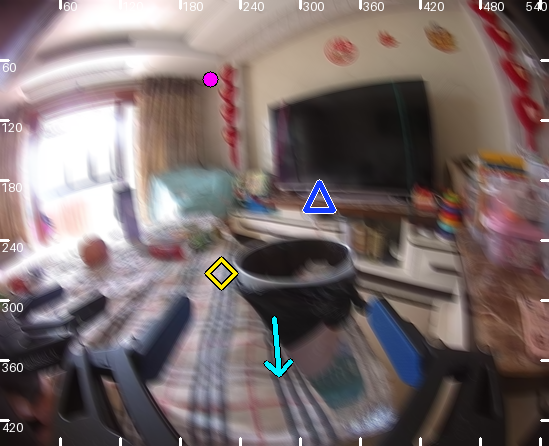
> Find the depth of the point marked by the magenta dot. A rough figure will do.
2.32 m
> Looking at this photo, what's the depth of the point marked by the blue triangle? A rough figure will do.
1.44 m
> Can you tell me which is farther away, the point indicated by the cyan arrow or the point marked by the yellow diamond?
The point marked by the yellow diamond
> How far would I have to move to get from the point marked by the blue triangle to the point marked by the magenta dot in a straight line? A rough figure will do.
2.52 m
